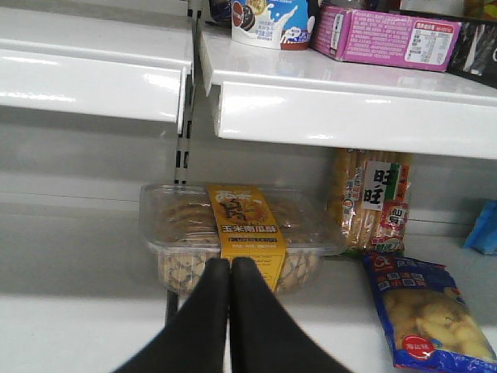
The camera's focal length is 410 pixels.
the biscuit pack at <435, 338> from gripper fingertips: 39.4 cm
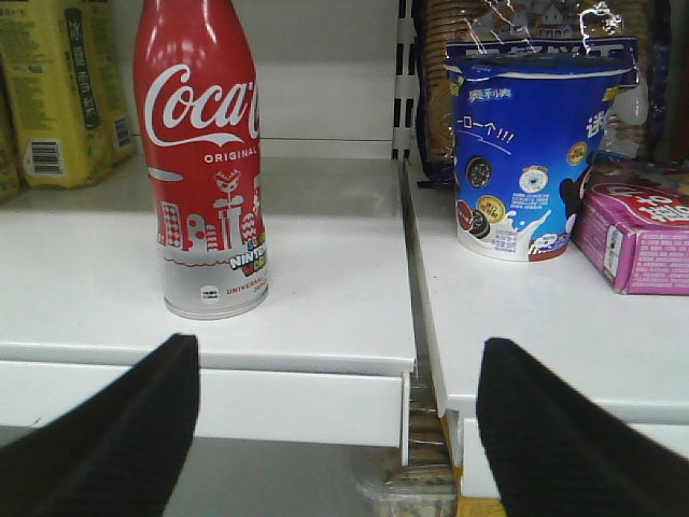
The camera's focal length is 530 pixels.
the coke at <195, 72> from gripper fingertips: 14.4 cm
